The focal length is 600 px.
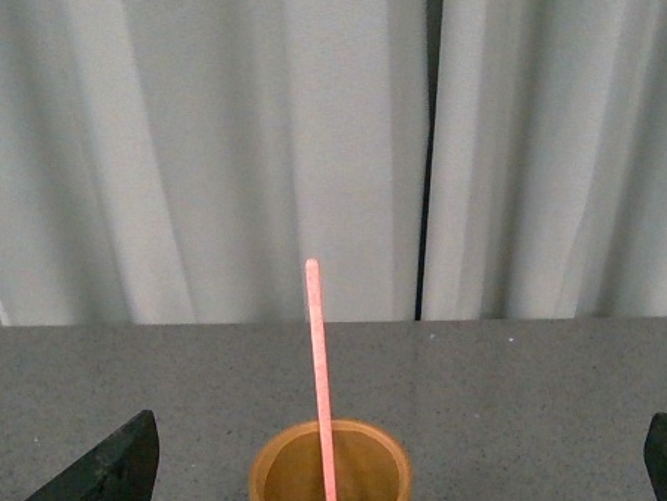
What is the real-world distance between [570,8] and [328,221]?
0.936ft

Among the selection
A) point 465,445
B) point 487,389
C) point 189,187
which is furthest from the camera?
point 189,187

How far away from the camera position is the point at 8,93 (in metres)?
0.553

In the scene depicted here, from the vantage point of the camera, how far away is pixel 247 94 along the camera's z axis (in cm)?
56.7

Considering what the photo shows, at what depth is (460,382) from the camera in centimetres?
55.0

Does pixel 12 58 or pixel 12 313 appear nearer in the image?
pixel 12 58

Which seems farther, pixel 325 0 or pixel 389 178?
pixel 389 178

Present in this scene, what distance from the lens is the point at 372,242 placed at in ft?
1.987

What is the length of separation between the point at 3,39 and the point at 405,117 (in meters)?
0.362

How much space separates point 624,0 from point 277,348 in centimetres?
43.8

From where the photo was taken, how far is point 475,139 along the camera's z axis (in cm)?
55.1

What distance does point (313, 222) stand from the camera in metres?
0.602

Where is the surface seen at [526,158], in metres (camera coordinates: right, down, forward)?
(0.191, -0.090, 0.591)

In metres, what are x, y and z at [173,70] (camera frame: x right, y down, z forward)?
(-0.142, -0.158, 0.539)

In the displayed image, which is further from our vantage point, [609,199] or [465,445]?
[609,199]

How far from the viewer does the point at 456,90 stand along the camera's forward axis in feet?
1.740

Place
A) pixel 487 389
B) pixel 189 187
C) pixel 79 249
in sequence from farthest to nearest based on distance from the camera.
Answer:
1. pixel 79 249
2. pixel 189 187
3. pixel 487 389

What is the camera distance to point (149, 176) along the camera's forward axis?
1.899 ft

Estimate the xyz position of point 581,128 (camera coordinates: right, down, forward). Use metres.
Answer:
(0.228, -0.111, 0.550)

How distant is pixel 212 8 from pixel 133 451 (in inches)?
19.91

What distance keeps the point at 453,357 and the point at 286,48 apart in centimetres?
33.0

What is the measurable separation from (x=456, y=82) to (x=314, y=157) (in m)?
0.144

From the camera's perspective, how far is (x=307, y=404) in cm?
52.5
